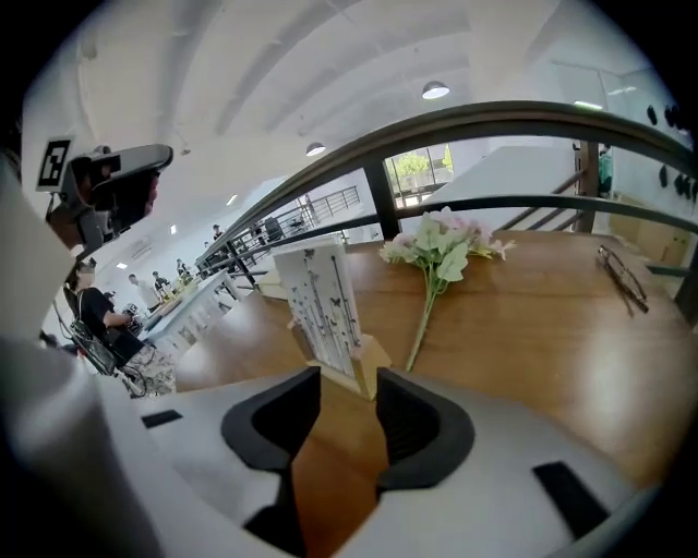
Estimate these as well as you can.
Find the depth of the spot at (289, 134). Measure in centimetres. 383.3 cm
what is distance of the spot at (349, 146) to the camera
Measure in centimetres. 38.4 cm
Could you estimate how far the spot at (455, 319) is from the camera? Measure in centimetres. 16.5 cm
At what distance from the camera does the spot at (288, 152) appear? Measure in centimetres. 412.2 cm
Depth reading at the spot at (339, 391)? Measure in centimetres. 14.6 cm
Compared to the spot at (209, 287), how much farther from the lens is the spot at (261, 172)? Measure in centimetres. 293.5 cm
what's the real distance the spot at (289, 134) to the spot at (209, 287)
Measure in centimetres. 535.3 cm
